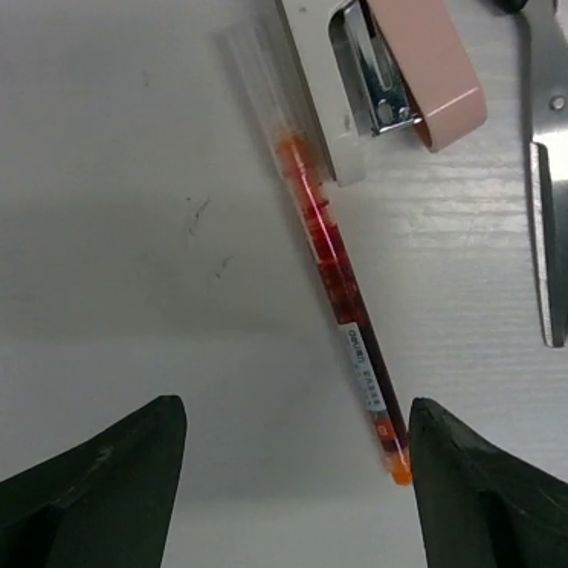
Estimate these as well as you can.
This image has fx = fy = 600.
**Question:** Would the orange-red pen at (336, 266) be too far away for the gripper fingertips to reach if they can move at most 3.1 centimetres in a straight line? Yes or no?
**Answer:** Yes.

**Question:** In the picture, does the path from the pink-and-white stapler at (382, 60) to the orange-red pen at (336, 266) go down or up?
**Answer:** Down.

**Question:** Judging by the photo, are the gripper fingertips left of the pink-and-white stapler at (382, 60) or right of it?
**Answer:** Left.

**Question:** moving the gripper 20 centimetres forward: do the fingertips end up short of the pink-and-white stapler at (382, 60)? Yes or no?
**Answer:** No.

